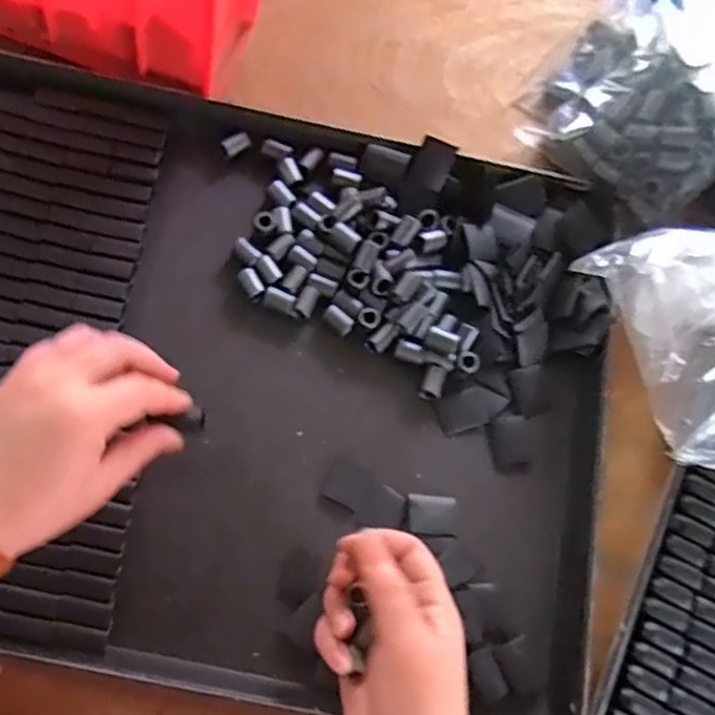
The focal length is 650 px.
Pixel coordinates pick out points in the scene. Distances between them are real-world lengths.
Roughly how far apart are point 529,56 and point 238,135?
0.829ft

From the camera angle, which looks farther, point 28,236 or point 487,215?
point 487,215

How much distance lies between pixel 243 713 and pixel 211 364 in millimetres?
226

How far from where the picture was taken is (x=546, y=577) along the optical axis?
1.448ft

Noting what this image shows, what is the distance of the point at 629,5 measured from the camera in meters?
0.607

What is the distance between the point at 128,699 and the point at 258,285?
284mm

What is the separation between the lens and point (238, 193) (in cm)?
48.1

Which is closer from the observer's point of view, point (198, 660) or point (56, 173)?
point (198, 660)

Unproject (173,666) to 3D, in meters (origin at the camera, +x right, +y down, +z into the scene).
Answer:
(-0.111, 0.188, 0.357)

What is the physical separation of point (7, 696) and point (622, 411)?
464 mm

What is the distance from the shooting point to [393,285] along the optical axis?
470 millimetres

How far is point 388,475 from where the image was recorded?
1.445ft

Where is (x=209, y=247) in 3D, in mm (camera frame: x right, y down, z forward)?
(-106, -74, 461)

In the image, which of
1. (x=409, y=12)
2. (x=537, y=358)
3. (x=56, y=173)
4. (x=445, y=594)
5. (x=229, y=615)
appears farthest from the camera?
(x=409, y=12)

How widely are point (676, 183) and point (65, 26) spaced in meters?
0.437

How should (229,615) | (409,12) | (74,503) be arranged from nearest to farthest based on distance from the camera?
1. (74,503)
2. (229,615)
3. (409,12)

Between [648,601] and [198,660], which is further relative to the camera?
[648,601]

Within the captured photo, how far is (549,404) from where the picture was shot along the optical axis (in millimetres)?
491

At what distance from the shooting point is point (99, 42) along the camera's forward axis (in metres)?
0.477

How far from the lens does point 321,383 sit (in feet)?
1.485

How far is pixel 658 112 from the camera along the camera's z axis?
52.7 cm

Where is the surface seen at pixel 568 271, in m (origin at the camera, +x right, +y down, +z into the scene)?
(0.139, -0.053, 0.513)

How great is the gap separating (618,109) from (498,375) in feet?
0.666
